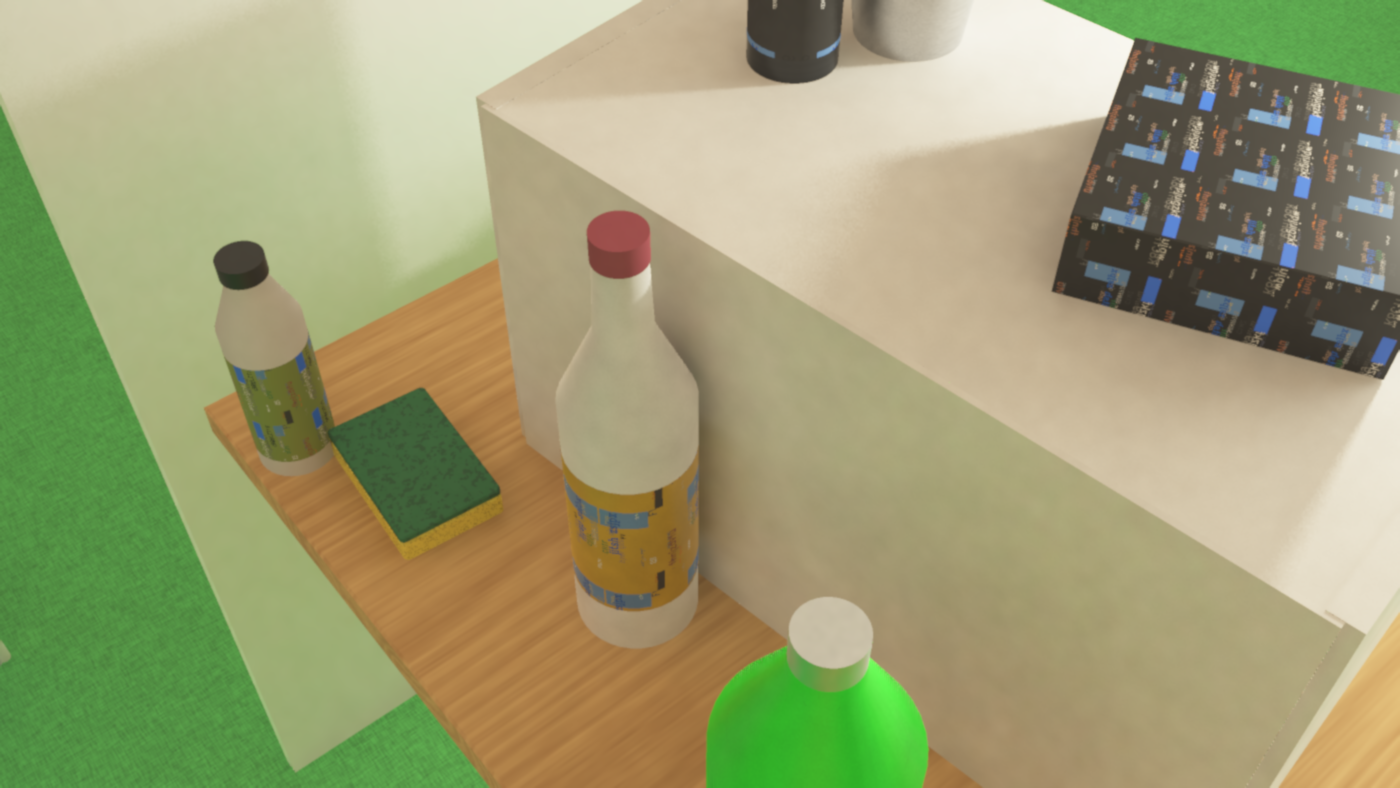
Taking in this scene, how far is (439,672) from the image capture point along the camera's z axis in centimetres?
84.9

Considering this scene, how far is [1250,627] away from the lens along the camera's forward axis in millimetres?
575

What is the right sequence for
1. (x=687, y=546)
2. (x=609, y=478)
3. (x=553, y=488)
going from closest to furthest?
1. (x=609, y=478)
2. (x=687, y=546)
3. (x=553, y=488)

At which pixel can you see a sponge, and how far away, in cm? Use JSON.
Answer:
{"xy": [415, 472], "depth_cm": 92.2}

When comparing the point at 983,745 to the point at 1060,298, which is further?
the point at 983,745

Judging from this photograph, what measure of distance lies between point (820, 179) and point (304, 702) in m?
1.138

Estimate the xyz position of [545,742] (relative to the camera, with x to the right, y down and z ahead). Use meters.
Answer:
(-0.089, 0.202, 0.818)

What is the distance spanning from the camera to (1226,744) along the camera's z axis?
62.7cm

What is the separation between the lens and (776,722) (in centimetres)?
52.2

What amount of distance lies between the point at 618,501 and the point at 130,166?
55.5 cm

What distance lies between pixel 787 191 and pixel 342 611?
3.354 ft

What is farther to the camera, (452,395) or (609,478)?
(452,395)

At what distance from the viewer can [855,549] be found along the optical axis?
0.752m

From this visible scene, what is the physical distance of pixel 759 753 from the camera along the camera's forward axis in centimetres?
53.0

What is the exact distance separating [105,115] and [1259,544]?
85.4 centimetres

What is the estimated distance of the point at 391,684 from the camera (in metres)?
1.721

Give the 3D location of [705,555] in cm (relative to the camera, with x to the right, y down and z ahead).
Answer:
(0.3, 10.0, 87.9)

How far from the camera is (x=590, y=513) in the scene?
0.773m
